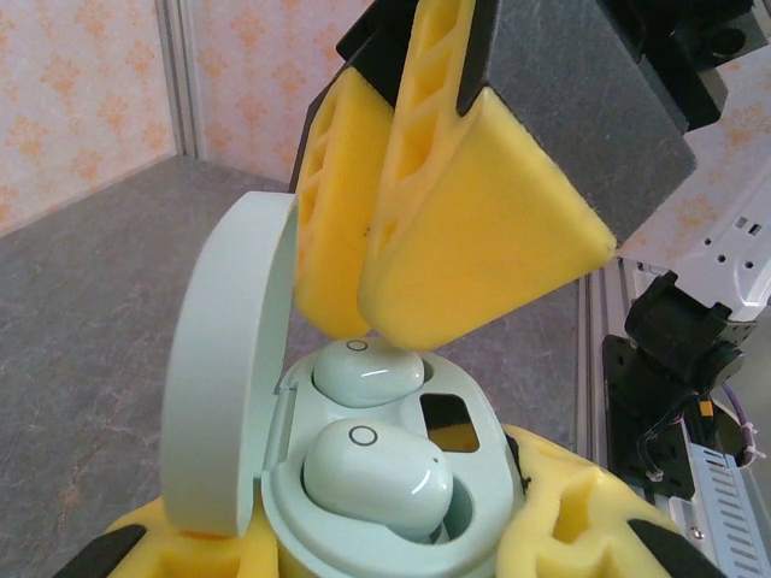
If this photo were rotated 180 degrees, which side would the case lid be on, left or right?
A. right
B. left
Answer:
A.
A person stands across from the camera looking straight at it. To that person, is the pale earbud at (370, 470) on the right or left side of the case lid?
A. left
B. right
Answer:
A.
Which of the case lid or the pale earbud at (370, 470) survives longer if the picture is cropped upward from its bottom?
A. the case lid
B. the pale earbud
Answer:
A.
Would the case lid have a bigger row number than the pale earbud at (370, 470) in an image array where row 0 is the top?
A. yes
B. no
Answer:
B.
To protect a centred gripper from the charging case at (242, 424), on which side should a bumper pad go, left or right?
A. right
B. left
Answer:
B.
